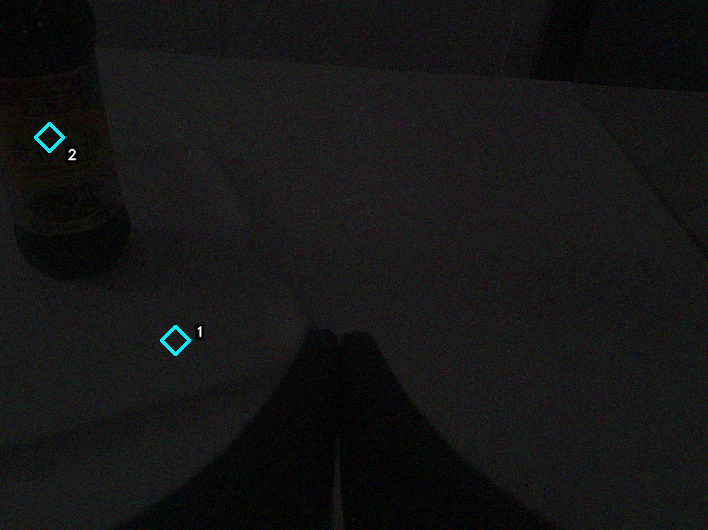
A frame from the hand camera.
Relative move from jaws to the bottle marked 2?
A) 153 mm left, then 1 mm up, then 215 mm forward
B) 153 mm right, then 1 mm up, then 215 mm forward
A) 153 mm left, then 1 mm up, then 215 mm forward
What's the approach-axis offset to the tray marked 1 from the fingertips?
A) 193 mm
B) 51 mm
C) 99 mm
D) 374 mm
A) 193 mm
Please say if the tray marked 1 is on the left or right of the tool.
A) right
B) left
B) left
